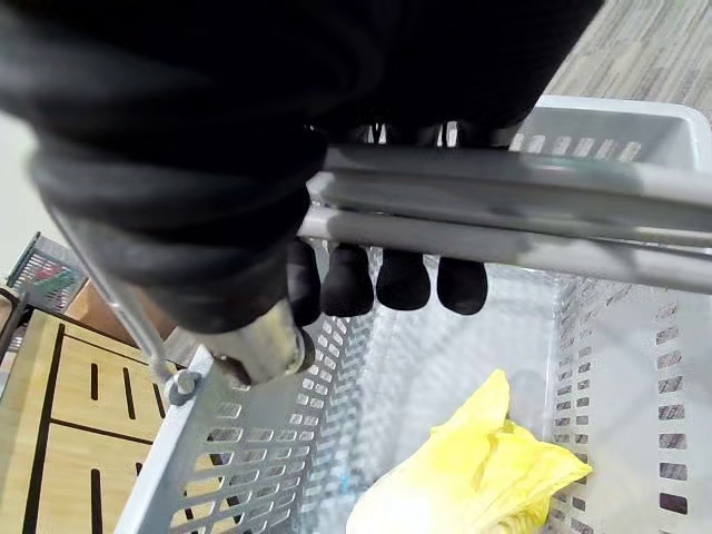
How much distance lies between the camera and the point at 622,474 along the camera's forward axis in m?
0.19

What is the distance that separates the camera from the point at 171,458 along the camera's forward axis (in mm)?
180

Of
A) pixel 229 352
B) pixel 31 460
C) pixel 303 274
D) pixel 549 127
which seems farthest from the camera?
pixel 31 460

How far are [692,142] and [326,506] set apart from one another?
373mm

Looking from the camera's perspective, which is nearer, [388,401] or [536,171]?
[536,171]

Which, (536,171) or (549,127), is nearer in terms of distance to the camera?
(536,171)

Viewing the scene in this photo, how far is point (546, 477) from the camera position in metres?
0.22

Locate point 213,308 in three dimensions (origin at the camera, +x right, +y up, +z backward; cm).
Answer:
(-2.5, -0.5, -6.2)

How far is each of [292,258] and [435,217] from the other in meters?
0.05

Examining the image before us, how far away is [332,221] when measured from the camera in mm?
99

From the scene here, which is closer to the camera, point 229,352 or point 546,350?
point 229,352

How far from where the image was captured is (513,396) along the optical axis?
31.0 cm

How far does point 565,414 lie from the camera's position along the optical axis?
0.27 metres

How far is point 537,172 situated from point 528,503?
0.24m

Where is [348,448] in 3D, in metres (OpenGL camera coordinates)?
(0.001, -0.167, -0.335)

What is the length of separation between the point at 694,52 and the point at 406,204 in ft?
3.09

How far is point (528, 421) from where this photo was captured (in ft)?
0.97

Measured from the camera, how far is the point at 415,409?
1.096ft

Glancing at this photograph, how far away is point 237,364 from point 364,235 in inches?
1.94

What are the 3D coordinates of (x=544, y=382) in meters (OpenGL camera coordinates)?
(0.180, -0.093, -0.308)

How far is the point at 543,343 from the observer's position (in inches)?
12.76

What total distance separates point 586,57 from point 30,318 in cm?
157.6

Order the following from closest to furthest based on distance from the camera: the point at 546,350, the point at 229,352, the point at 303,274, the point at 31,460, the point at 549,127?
1. the point at 229,352
2. the point at 303,274
3. the point at 549,127
4. the point at 546,350
5. the point at 31,460
